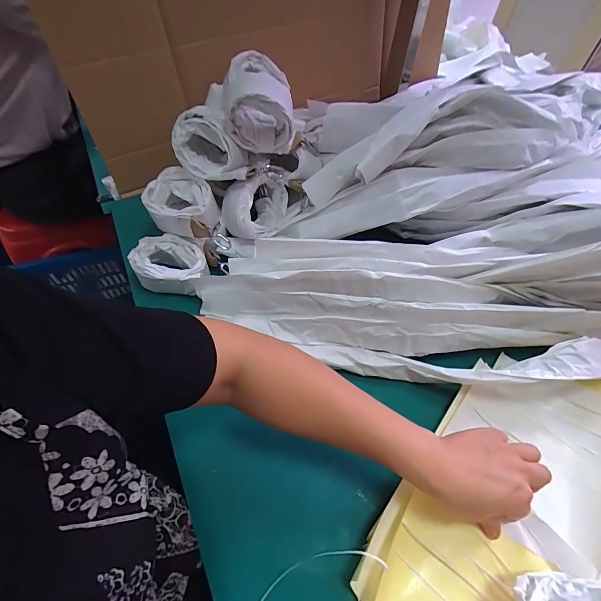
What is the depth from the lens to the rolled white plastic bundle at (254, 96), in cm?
50.5
